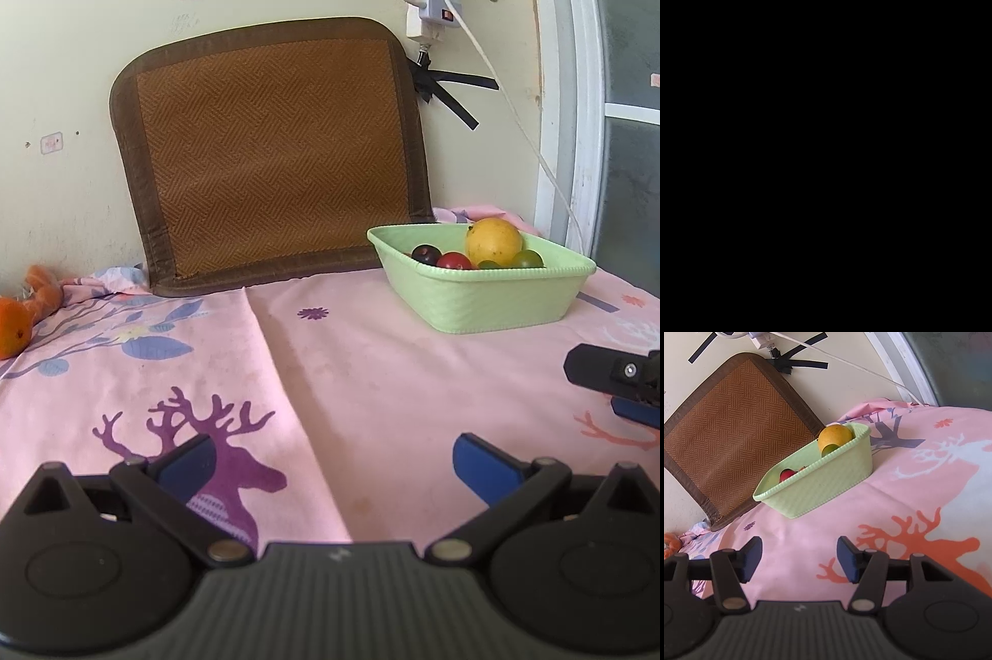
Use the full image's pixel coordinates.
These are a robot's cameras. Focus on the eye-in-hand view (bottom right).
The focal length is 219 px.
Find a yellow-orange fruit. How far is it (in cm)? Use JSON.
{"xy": [834, 434], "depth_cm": 32.8}
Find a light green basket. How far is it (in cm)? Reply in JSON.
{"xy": [833, 483], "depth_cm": 25.8}
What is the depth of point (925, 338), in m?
0.311
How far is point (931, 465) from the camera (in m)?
0.196
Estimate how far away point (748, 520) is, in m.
0.396
